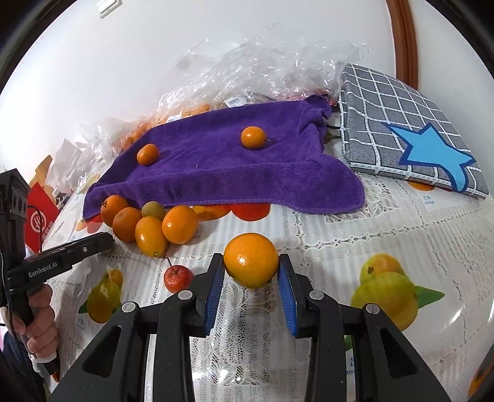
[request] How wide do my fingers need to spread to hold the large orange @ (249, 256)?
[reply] roughly 1.3 inches
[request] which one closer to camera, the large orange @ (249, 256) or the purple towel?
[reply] The large orange is nearer the lens.
